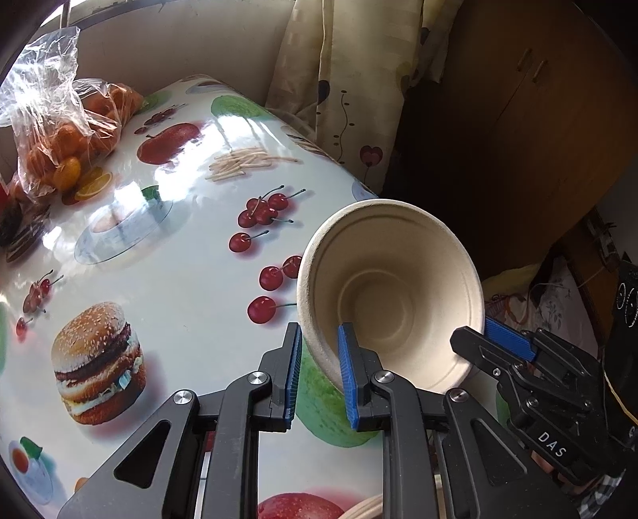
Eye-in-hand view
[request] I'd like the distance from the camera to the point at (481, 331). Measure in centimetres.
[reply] 13.2
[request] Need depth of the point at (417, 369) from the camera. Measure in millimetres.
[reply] 149
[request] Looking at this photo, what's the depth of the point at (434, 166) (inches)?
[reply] 28.5
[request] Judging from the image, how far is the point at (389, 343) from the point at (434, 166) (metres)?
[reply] 0.769
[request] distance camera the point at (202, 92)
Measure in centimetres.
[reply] 28.6
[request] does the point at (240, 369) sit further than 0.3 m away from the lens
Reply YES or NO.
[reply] NO
